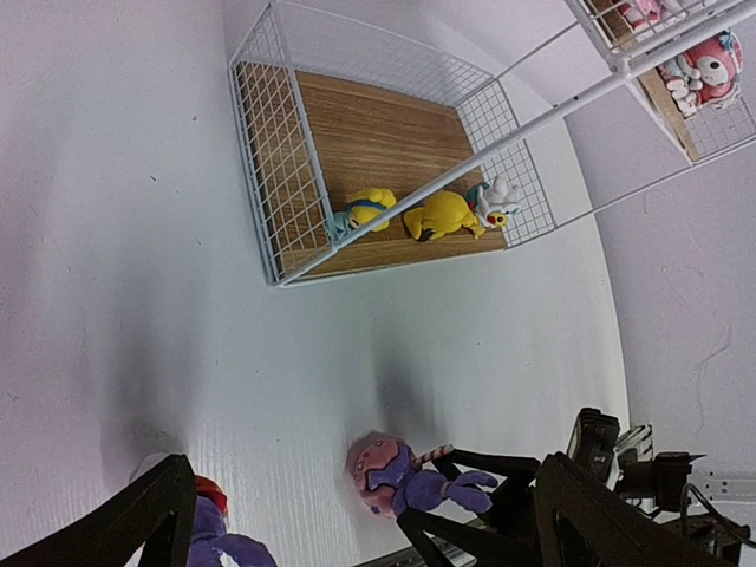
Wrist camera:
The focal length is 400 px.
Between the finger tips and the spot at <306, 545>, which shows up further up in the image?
The finger tips.
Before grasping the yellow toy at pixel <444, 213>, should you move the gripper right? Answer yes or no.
Yes.
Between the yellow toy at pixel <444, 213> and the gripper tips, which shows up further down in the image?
The gripper tips.
